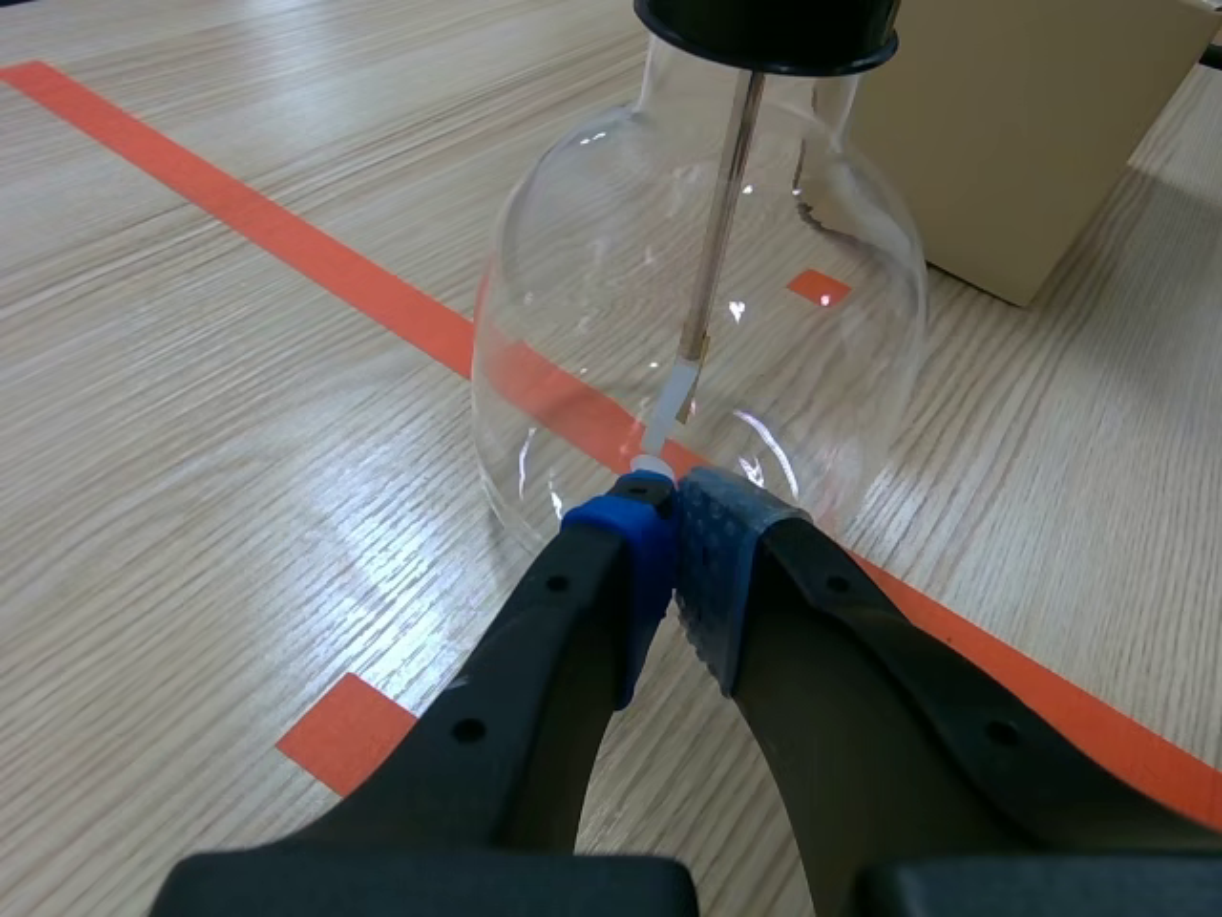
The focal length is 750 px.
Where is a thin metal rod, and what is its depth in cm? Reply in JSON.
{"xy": [749, 90], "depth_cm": 10.6}
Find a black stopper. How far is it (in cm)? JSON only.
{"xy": [774, 37], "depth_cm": 10.0}
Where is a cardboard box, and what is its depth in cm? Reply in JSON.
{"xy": [1007, 115], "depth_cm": 24.3}
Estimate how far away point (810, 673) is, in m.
0.09
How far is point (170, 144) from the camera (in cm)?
28.5
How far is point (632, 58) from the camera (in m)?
0.39
